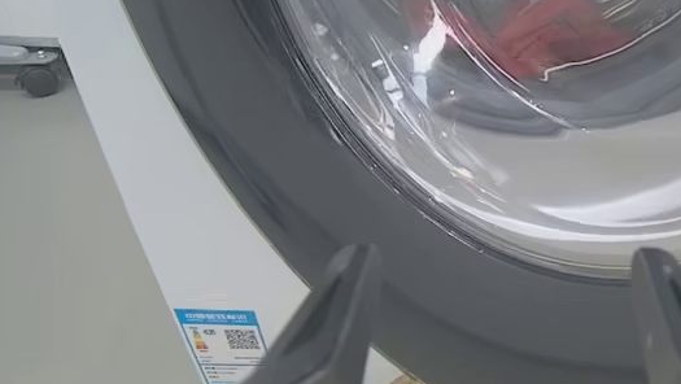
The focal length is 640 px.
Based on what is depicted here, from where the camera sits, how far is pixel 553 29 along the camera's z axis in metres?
0.394

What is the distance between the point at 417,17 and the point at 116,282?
48.4 centimetres

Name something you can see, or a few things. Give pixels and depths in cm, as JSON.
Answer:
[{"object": "red clothes", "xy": [531, 35], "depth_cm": 40.0}]

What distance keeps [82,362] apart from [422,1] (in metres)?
0.477

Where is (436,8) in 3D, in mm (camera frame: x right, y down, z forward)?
(59, -115, 396)

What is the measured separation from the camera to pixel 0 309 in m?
0.743

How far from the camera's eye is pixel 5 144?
38.83 inches

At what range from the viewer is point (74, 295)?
74.0 centimetres

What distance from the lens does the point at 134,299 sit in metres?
0.722

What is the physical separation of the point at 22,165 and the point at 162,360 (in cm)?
41.9

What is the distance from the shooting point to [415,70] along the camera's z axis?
1.292 feet

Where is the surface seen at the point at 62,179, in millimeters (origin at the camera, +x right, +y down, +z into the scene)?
(-334, -16, 907)

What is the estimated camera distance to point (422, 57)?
39.8 centimetres

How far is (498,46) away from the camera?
1.335ft
